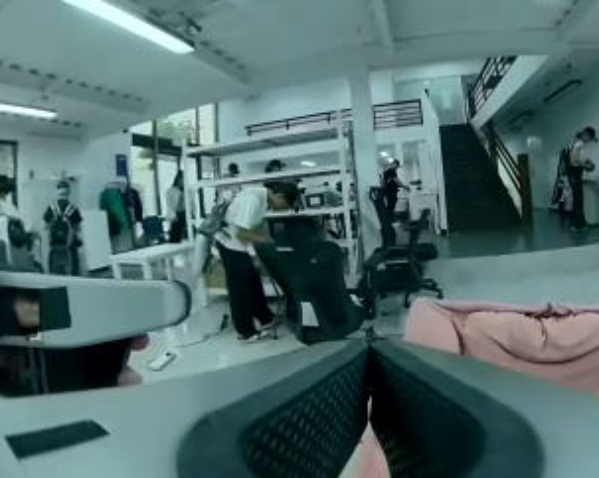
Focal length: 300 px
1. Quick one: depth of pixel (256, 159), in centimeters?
roughly 352.2 centimeters
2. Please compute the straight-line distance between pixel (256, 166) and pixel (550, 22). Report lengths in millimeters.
roughly 3805 millimeters
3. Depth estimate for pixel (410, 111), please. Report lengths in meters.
roughly 4.334 meters
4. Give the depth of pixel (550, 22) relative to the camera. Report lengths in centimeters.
roughly 190.4 centimeters
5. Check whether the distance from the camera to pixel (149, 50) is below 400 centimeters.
yes
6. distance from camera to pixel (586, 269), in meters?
roughly 2.420 meters
